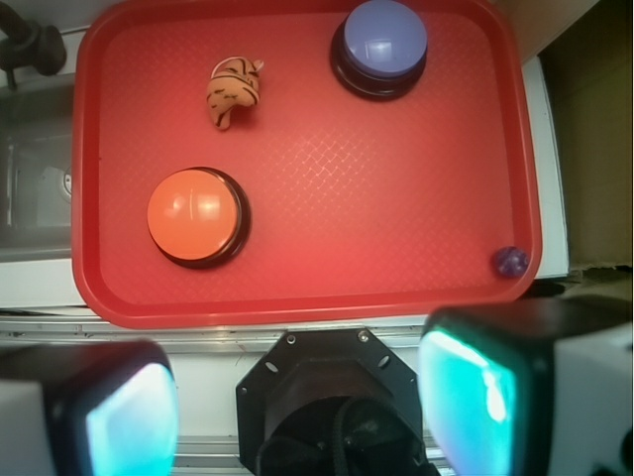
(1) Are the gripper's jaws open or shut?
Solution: Open
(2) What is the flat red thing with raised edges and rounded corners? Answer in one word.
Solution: Tray
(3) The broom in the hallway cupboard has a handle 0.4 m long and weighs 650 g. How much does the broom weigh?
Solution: 650 g
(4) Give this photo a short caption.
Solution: Gripper above a tray of small items
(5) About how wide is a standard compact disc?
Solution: A standard compact disc is about 12 centimetres wide.
